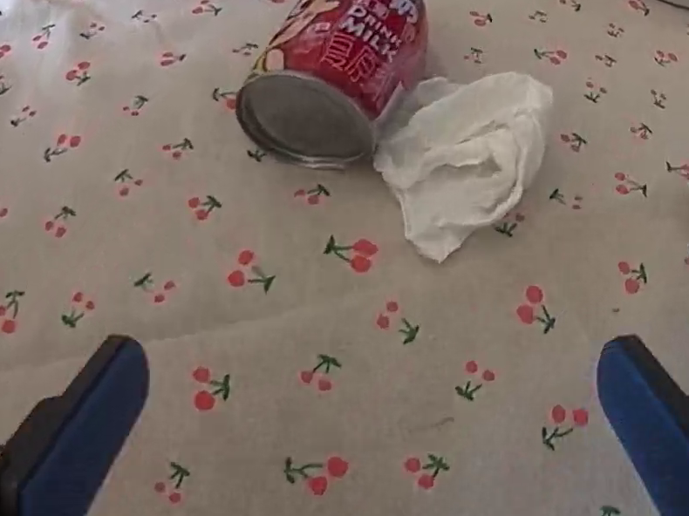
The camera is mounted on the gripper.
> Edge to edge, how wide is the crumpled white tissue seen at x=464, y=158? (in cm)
5.2 centimeters, roughly.
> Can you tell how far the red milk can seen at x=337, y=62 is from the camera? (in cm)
Depth: 16.7 centimeters.
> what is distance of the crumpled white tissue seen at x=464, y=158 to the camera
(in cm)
It's roughly 18.1 centimeters from the lens.
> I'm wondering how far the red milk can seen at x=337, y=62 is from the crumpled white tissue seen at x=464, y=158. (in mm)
It's about 54 millimeters.
